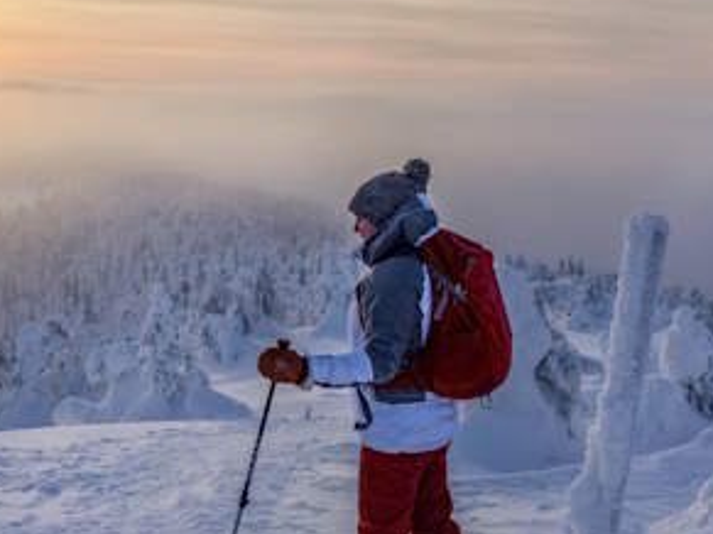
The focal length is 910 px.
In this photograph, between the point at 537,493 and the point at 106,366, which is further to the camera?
the point at 106,366

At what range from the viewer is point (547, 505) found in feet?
36.1

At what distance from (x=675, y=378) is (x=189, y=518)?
22728mm

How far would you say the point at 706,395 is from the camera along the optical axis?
29387mm

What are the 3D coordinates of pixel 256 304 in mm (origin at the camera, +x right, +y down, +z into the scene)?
(-9058, 3295, 79052)

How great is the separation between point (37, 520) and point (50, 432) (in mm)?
5936

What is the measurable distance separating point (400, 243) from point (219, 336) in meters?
65.4

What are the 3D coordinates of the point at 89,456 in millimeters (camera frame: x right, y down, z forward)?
(-3680, 2593, 12197)

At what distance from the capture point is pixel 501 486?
12.8 m

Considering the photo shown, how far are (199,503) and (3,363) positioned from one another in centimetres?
6472

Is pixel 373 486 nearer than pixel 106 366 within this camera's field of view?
Yes

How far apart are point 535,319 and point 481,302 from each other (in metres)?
16.5

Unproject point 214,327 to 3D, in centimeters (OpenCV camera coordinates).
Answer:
(-1129, 466, 7015)

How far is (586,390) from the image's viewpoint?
2495 centimetres

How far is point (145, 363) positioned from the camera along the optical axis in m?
43.0

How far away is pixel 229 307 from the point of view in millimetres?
78028

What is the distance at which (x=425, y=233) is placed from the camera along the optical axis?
16.8 feet

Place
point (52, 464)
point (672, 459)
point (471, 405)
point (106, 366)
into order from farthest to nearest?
point (106, 366) → point (471, 405) → point (672, 459) → point (52, 464)

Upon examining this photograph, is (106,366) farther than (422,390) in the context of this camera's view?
Yes

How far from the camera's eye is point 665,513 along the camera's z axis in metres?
12.0

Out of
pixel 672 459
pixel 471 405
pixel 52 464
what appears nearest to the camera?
pixel 52 464

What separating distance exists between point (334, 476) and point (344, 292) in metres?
44.2

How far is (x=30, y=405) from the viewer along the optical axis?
51.2 metres
